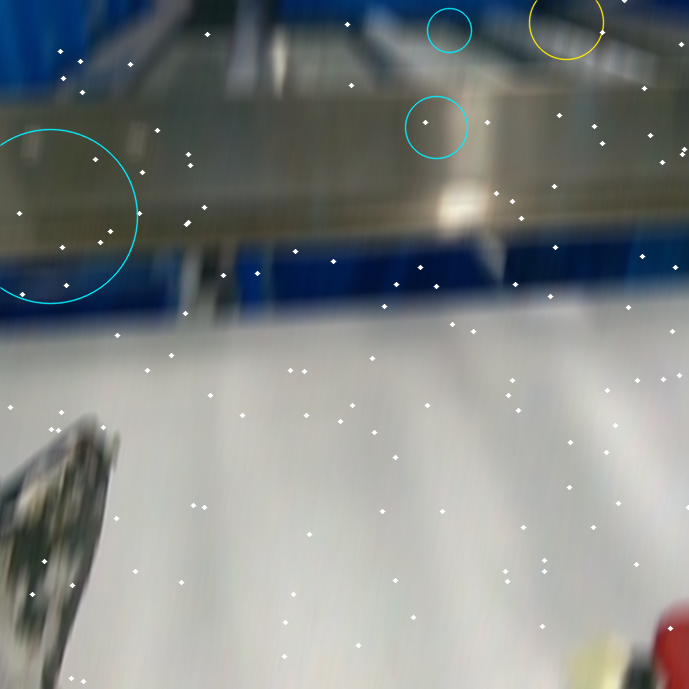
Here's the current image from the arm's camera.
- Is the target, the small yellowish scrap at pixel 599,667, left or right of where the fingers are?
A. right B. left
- A
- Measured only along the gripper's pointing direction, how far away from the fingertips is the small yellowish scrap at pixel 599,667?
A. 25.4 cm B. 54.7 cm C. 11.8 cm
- C
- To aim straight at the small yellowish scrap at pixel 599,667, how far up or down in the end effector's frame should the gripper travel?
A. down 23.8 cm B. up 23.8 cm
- A
